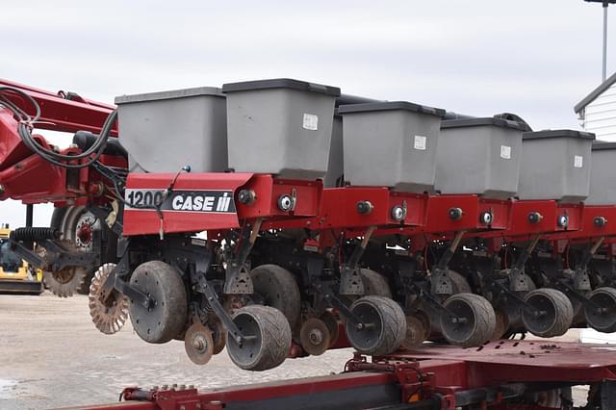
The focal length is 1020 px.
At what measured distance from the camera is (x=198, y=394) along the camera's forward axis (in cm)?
550

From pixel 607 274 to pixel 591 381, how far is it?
2830 millimetres

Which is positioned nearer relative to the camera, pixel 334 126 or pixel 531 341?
pixel 334 126

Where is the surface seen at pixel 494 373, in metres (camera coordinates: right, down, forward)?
(1.39, 1.26, 7.57)

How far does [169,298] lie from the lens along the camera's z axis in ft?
19.9

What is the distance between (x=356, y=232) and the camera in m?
7.18

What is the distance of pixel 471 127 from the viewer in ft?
25.6

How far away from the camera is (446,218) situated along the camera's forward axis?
7.75m

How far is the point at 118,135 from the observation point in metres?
6.54

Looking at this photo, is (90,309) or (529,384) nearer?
(90,309)

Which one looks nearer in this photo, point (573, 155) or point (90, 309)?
point (90, 309)

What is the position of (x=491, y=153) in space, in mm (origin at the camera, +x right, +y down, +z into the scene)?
(1395, -392, 7738)

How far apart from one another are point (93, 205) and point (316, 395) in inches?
76.5

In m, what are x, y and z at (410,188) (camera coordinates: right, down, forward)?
(0.70, -0.11, 6.91)

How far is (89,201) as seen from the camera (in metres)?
6.68

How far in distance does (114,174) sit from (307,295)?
1.59 meters

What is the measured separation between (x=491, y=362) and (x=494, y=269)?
55.5 inches

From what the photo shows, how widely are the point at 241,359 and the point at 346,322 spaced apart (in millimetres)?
1230

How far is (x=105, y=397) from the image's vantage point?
34.3 feet

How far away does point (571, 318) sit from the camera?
862 centimetres

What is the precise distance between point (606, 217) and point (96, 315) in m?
5.14
